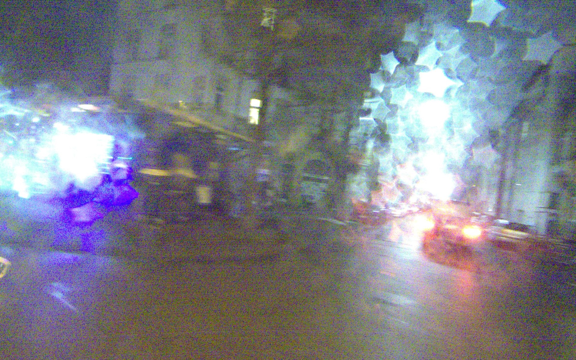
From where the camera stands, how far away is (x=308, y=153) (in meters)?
24.5

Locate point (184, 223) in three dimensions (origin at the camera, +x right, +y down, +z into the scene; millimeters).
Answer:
(-2756, 892, 7807)

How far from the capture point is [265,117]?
312 inches

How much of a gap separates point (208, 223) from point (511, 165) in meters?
40.9

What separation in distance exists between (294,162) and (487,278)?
1767 cm

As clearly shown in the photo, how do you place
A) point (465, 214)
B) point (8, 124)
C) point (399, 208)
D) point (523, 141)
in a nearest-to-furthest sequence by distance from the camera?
point (465, 214), point (8, 124), point (399, 208), point (523, 141)

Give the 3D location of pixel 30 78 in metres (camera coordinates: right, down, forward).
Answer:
(-12.19, -4.95, 13.95)

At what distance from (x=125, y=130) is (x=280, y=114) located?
411cm

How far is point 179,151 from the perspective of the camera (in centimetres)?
872

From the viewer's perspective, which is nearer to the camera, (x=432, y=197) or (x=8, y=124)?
(x=432, y=197)

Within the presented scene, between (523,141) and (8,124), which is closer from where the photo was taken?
(8,124)

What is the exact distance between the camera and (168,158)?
8283 mm

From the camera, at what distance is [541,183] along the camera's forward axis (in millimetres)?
24658

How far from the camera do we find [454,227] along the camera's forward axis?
11113 millimetres

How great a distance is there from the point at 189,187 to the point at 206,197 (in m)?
1.28

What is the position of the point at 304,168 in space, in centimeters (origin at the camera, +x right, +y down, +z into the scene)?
(125, -158, 2450)

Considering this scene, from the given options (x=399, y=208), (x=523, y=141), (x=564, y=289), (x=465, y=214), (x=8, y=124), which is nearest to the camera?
(x=564, y=289)

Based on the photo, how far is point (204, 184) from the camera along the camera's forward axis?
870 cm

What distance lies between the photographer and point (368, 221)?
18.1 metres

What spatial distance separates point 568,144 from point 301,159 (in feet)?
58.4

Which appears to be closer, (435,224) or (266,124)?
(266,124)

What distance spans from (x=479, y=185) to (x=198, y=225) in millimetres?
70000

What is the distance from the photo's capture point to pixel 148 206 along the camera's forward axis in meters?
7.16
